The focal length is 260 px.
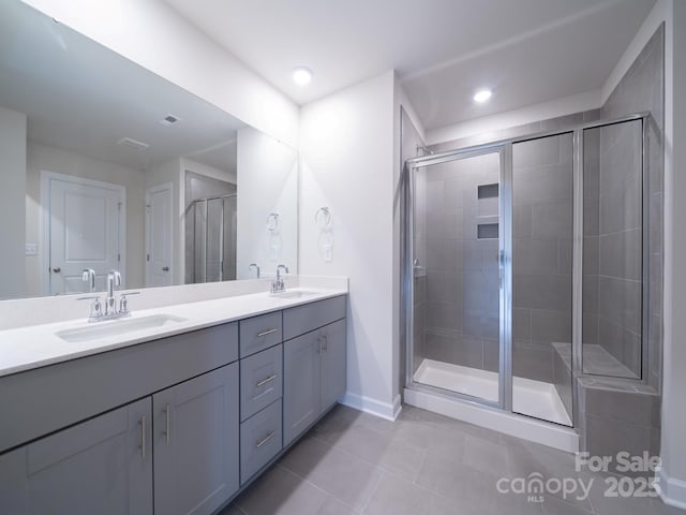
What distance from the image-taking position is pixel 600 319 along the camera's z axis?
1.89 metres

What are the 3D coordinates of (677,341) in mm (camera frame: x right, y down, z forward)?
(1620, 407, 1247)

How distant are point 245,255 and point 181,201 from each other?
1.89ft

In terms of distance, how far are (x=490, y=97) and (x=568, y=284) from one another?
1.74 metres

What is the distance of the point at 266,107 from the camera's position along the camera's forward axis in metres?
2.00

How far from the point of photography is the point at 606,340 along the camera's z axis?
6.07 feet

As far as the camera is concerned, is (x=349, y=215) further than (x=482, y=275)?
No

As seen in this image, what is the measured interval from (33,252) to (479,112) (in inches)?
129

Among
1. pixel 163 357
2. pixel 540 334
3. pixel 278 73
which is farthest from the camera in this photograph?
pixel 540 334

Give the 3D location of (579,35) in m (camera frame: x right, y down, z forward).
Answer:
(1.46, -1.37, 1.60)

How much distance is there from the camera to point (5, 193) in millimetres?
1023

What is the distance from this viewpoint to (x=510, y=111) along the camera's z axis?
2453 mm

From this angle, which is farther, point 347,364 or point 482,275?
point 482,275

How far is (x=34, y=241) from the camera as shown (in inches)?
43.6

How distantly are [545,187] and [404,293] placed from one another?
62.9 inches

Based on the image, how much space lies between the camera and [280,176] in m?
2.21

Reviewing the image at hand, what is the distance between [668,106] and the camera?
1.30 m

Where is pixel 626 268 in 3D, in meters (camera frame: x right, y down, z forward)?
(1.82, 0.07, 1.66)

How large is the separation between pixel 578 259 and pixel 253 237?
2274mm

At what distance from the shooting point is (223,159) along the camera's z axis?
1.84 metres

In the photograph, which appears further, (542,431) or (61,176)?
(542,431)

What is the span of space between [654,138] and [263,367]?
7.95 ft

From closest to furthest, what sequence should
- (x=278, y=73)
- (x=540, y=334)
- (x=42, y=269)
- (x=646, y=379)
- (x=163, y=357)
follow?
(x=163, y=357) → (x=42, y=269) → (x=646, y=379) → (x=278, y=73) → (x=540, y=334)
